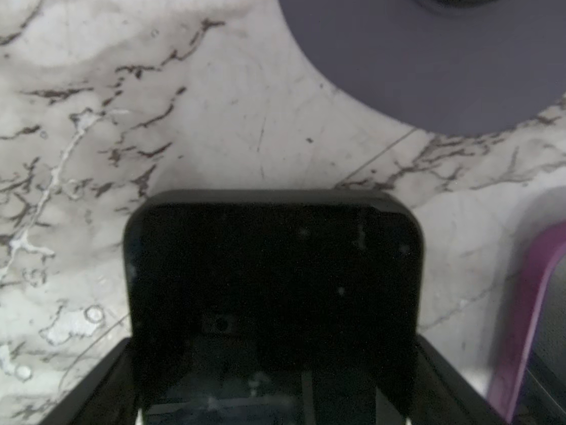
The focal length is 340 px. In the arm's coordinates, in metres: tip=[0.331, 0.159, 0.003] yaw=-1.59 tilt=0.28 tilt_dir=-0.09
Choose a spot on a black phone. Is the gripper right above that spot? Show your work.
Black phone: at (272, 282)
Going straight down, the gripper lands at: (277, 360)
Offset right in the image ~ -0.002 m
Offset up in the image ~ 0.029 m
Image right, in the arm's axes = (cos(yaw), sin(yaw)) = (cos(-1.59), sin(-1.59)) = (-0.019, -1.000)
Image up, in the arm's axes = (-sin(yaw), cos(yaw)) = (1.000, -0.019)
Move = offset right * image right + offset up * image up = -0.002 * (-0.019, -1.000) + 0.029 * (1.000, -0.019) = (0.029, 0.001) m
Goal = tip + move = (0.331, 0.159) + (0.029, 0.001) = (0.360, 0.160) m
Distance to move = sqrt(0.029**2 + 0.001**2) = 0.029 m
Lined up (within 0.02 m)? 0.029 >= 0.02, so no
